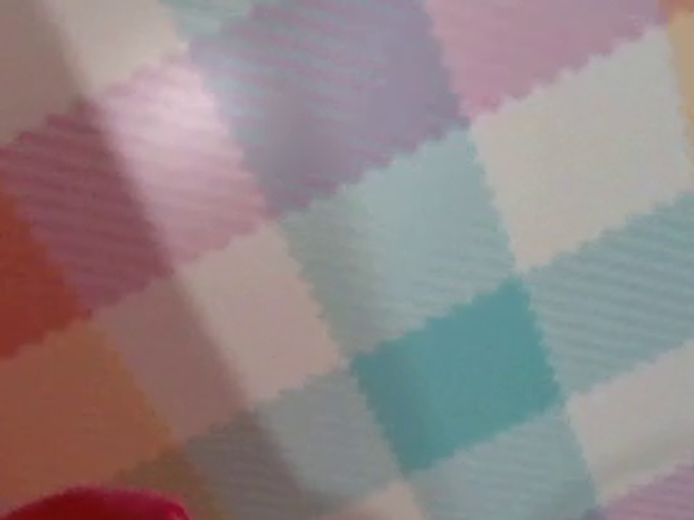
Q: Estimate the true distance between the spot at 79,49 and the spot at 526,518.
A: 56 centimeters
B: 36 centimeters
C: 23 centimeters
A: B
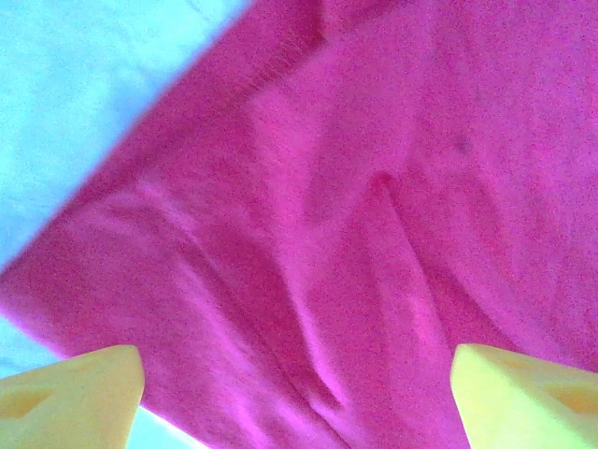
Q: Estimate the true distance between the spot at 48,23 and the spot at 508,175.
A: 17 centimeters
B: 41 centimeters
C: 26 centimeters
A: A
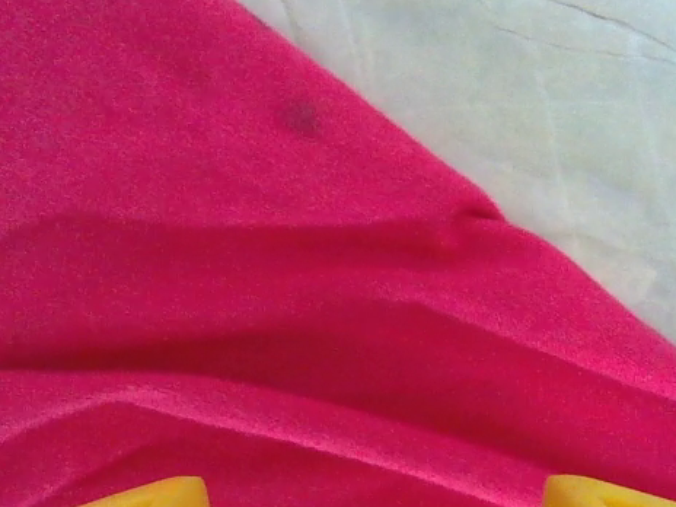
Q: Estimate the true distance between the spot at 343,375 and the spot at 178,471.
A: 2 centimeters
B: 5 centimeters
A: B
